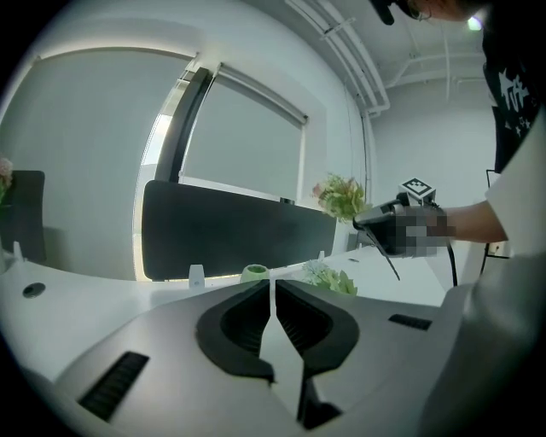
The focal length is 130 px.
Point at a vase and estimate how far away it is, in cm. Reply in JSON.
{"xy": [252, 273], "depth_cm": 16.5}
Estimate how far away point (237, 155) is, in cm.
58.8
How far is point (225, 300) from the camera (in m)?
0.068
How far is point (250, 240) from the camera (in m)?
0.375
